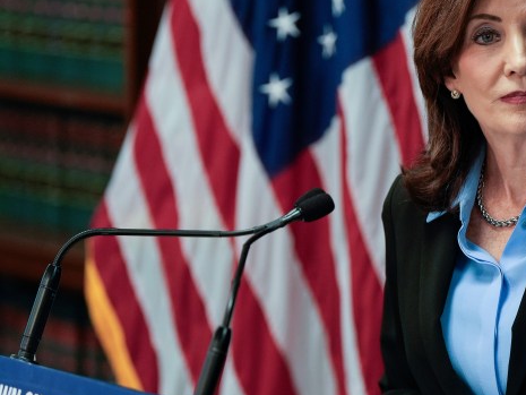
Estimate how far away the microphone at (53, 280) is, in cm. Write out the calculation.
Edges: (20, 342), (325, 191)
Actual size parallel to the image plane ≈ 34.3 cm
Apparent size = √((325 − 20)² + (342 − 191)²) = 340 px
Focal length ≈ 4280 px
Depth = focal length × actual size ÷ apparent size = 4280 × 34.3 ÷ 340 = 431.8 cm
